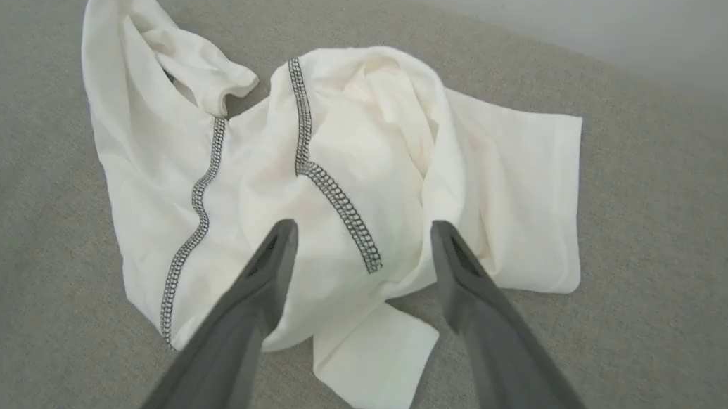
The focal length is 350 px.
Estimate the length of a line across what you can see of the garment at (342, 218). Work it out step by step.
Actual size ~ 34.9 cm
Endpoints: (97, 151), (578, 284)
Size in pixels = sqrt((578 - 97)**2 + (284 - 151)**2) = 499 px
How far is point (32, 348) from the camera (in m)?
0.222
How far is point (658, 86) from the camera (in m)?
0.294
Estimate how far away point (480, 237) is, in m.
0.208
